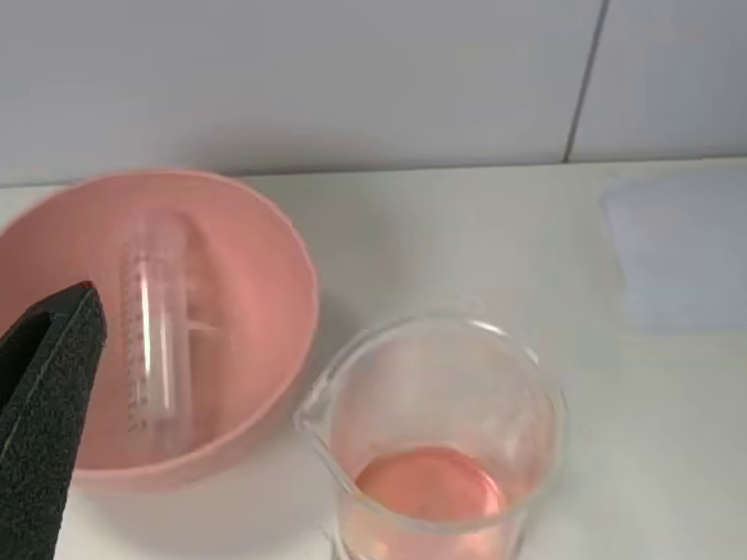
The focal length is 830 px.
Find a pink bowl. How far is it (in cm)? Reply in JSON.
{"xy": [42, 251], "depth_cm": 37.1}
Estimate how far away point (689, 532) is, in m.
0.357
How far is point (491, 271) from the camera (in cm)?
43.3
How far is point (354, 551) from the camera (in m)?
0.354
